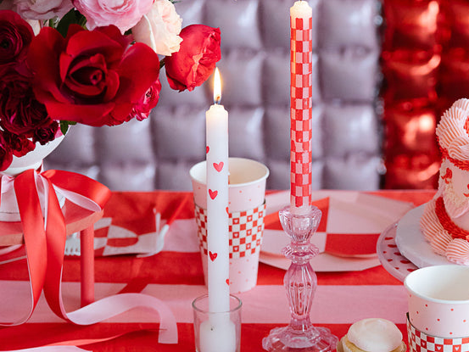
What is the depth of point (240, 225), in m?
1.682
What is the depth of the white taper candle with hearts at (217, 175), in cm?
148.9
